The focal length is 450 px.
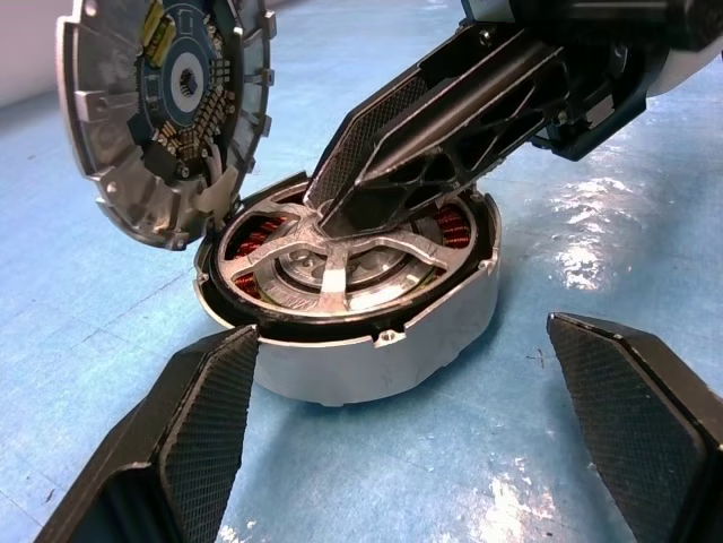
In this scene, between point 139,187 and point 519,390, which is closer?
point 139,187

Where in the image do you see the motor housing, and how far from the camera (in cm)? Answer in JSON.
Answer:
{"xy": [372, 322], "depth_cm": 10.8}

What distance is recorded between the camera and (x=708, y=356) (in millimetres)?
127

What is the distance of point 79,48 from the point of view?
0.080 metres

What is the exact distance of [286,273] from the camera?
13.1 cm

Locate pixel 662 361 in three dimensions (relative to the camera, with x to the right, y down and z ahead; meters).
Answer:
(0.049, 0.014, 0.072)

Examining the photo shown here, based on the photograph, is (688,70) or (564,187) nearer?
(688,70)

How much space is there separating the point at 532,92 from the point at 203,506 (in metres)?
0.111

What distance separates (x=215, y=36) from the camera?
0.400 feet

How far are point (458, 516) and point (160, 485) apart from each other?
0.236 ft

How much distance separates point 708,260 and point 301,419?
0.489 feet

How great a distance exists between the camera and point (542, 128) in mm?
114

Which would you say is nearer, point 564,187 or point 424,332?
point 424,332

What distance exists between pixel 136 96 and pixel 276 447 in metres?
0.095

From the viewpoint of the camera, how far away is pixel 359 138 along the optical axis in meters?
0.132

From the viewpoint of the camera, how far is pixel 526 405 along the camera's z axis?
0.123 metres

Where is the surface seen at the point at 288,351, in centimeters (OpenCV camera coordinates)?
(-1.8, 1.8, 10.9)

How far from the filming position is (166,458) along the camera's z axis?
0.204ft
